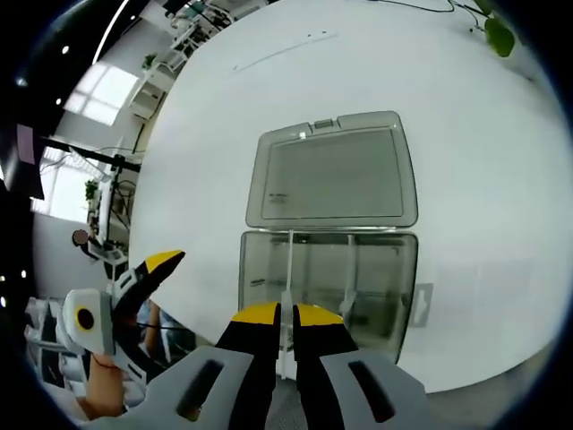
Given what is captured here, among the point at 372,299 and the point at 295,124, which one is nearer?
the point at 372,299

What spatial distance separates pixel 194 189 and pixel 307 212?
24.0cm

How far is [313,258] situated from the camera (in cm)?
19.4

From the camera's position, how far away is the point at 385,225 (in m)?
0.140

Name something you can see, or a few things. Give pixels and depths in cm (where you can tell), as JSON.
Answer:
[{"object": "tray", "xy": [394, 270], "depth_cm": 15.3}, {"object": "divider", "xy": [288, 270]}]

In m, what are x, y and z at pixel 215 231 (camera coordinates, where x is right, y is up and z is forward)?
(-0.109, -0.019, 0.273)

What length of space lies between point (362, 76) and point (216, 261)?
34.2 cm

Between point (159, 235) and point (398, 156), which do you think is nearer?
point (398, 156)

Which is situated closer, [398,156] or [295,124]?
[398,156]

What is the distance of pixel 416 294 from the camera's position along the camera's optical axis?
0.354 ft

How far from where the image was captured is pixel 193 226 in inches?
11.94

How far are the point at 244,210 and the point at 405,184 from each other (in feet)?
0.636

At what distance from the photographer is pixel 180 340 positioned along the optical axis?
750 millimetres

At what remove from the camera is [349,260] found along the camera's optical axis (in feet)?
0.578

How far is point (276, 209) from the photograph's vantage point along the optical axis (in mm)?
192

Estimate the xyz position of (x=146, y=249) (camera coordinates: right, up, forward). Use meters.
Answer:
(-0.386, -0.083, 0.411)

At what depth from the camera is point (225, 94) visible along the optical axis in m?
0.335

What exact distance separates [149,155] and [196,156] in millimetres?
376
